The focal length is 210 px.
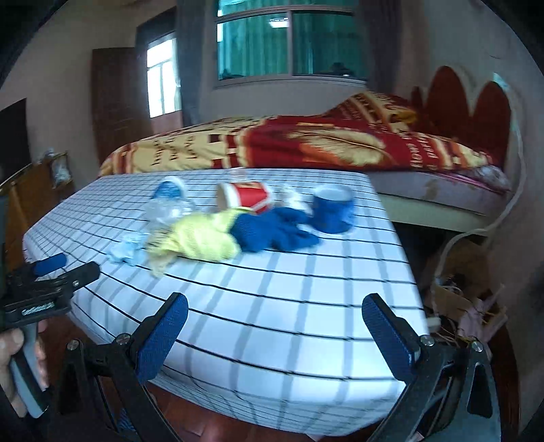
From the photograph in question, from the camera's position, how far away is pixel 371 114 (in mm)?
1133

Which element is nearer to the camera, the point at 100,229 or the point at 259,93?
the point at 100,229

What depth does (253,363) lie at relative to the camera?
5.84 inches

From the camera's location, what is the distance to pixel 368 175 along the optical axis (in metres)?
0.575

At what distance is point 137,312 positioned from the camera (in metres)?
0.188

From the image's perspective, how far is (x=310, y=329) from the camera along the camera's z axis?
0.173 metres

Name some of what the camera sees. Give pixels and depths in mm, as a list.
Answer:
- blue bag (272, 231): 258 mm
- yellow bag (201, 238): 231 mm
- upright blue cup (335, 209): 280 mm

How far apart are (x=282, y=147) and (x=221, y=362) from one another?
1.893 feet

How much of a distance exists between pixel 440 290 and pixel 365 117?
1.176 meters

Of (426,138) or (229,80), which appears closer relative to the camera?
(426,138)

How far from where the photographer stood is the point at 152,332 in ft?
0.228

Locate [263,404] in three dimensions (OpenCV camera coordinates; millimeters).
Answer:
(-11, 170, 157)

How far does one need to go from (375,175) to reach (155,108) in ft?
9.847

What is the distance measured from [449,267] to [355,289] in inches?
34.05

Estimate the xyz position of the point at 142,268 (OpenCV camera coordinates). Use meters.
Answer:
(-0.190, 0.048, 0.253)

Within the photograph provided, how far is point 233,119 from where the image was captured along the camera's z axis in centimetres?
164.4

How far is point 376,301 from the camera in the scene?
9.1 centimetres

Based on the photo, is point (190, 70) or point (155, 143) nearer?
point (155, 143)
